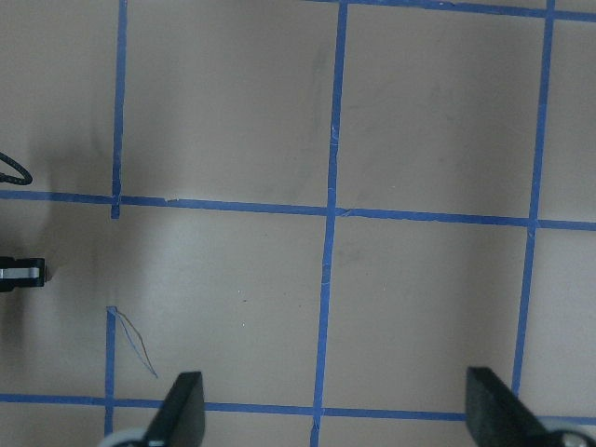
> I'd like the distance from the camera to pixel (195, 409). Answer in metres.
About 0.134 metres from the camera.
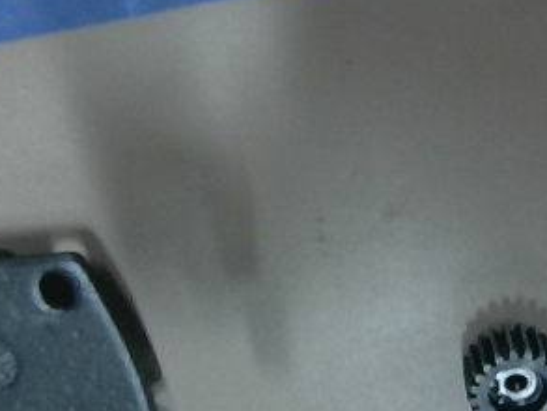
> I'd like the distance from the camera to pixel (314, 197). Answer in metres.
About 0.176 metres from the camera.
